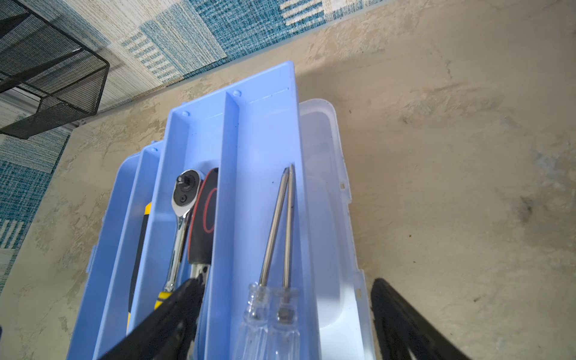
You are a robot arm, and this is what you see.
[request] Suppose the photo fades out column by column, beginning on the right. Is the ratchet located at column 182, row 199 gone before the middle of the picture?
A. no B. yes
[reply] A
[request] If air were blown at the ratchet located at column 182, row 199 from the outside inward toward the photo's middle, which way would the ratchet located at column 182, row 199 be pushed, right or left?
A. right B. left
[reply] A
